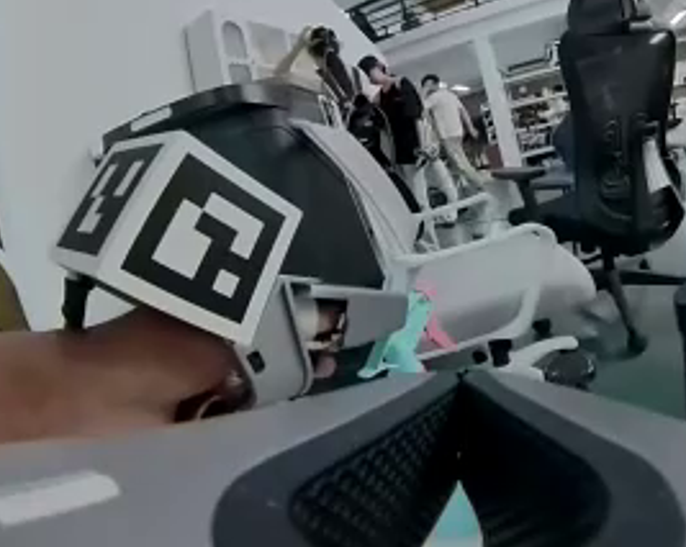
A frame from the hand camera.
lens-to-point <417, 473> distance: 9.4 cm.
farther item, point <664, 34> vs point <628, 317>: Point <628, 317>.
point <417, 473> distance from point <664, 34>: 114.3 cm.
